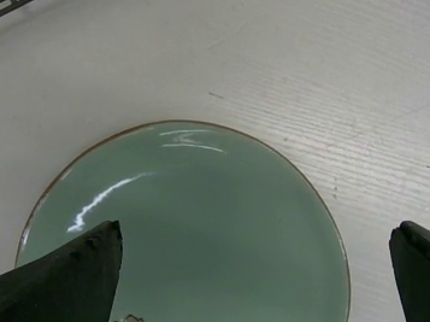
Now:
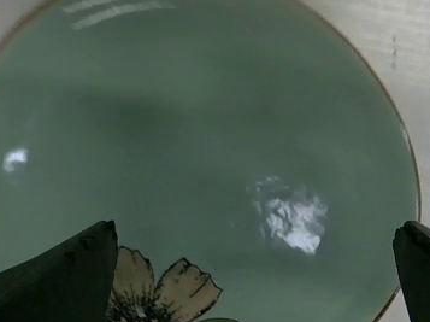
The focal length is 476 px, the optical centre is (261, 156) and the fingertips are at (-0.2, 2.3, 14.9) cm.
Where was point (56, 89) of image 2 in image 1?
[97, 198]
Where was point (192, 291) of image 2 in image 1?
out of view
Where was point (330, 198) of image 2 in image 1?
[287, 285]
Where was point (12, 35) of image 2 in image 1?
[71, 165]
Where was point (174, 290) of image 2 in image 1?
out of view
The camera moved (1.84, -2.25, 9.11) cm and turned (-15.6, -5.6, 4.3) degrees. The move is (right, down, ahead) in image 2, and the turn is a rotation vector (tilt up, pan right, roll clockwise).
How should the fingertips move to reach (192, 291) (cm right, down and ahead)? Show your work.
Same point in image 1: out of view, so can't triangulate
Depth by eye ≈ 22.5 cm
Right of the camera = (x - centre x) · depth / focal length = (192 - 261) · 22.5 / 476 = -3.3 cm
Down from the camera = (y - centre y) · depth / focal length = (291 - 156) · 22.5 / 476 = 6.4 cm
From the fingertips = (right, down, depth) - fingertips = (-3.3, 6.4, 22.5) - (-0.2, 2.3, 14.9) = (-3.1, 4.1, 7.6) cm
Would closing now pinch that exact spot? no
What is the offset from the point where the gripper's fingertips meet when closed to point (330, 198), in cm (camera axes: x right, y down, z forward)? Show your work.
Same point in image 1: (287, 285)
Lens distortion: small
Without the rotation = (287, 285) rotated by (15.6, 5.6, -4.3) degrees = (337, 149)
Parallax in y = 149 - 198 = -49 px
Pixels from centre = 149 - 156 = -7 px
Depth = (focal length · move down - pixels from centre · move ahead) / parallax = (476 · (-2.25) - (-7) · 9.11) / (-49) = (-1071 - (-63.77)) / (-49) = -1007.23 / (-49) = 20.6 cm
Right of the camera = (x - centre x) · depth / focal length = (330 - 261) · 20.6 / 476 = 3.0 cm
Down from the camera = (y - centre y) · depth / focal length = (198 - 156) · 20.6 / 476 = 1.8 cm
From the fingertips = (right, down, depth) - fingertips = (3.0, 1.8, 20.6) - (-0.2, 2.3, 14.9) = (3.2, -0.5, 5.7) cm
Would closing now pinch that exact spot? no
